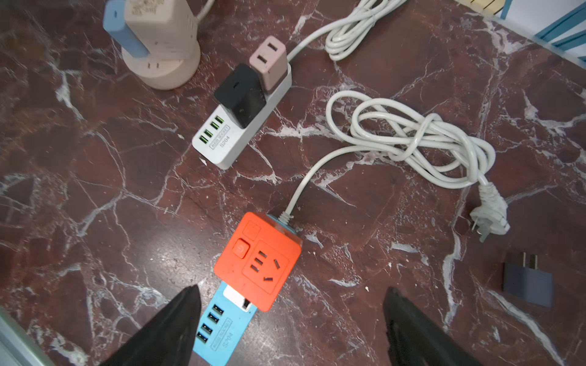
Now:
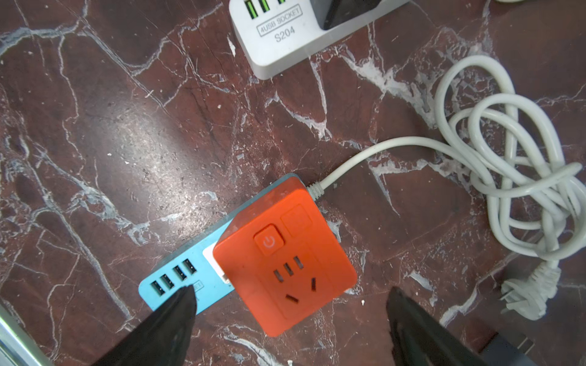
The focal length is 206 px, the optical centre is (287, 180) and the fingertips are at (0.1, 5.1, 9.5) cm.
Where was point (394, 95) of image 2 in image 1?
[308, 135]
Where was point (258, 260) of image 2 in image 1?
[238, 263]
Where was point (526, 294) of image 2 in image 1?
[483, 214]
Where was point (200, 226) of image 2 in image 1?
[219, 281]
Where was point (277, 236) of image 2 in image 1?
[244, 243]
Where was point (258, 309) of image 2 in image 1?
[251, 295]
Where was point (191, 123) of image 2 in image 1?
[194, 215]
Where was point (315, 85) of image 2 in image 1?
[258, 155]
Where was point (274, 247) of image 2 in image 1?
[244, 250]
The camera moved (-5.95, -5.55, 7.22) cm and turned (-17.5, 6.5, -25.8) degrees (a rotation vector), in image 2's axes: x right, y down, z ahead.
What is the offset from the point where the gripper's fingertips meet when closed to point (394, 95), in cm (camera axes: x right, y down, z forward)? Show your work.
In image 1: (308, 135)
Lens distortion: small
Without the rotation = (308, 135) rotated by (17.5, -6.5, 25.8) degrees = (320, 76)
Parallax in x = 320 − 394 = -74 px
Pixels from centre = 320 − 287 = 33 px
Depth = (focal length × move right − pixels from centre × move ahead) ÷ parallax = (206 × (-5.95) − 33 × 7.22) ÷ (-74) = (-1225.7 − 238.26) ÷ (-74) = -1463.96 ÷ (-74) = 19.8 cm
Right of the camera ≈ 10.2 cm
Down from the camera ≈ -7.7 cm
From the fingertips = (right, down, depth) − fingertips = (10.2, -7.7, 19.8) − (0.1, 5.1, 9.5) = (10.1, -12.8, 10.3) cm
Would closing now pinch that exact spot? no
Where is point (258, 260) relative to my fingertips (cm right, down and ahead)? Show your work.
In image 1: (238, 263)
Lens distortion: small
Without the rotation = (238, 263) rotated by (17.5, -6.5, 25.8) degrees = (199, 166)
Parallax in y = 166 − 260 = -94 px
Pixels from centre = 166 − 180 = -14 px
Depth = (focal length × move down − pixels from centre × move ahead) ÷ parallax = (206 × (-5.55) − (-14) × 7.22) ÷ (-94) = (-1143.3 − (-101.08)) ÷ (-94) = -1042.22 ÷ (-94) = 11.1 cm
Right of the camera ≈ -1.6 cm
Down from the camera ≈ 4.0 cm
From the fingertips = (right, down, depth) − fingertips = (-1.6, 4.0, 11.1) − (0.1, 5.1, 9.5) = (-1.7, -1.1, 1.6) cm
Would closing now pinch that exact spot? no
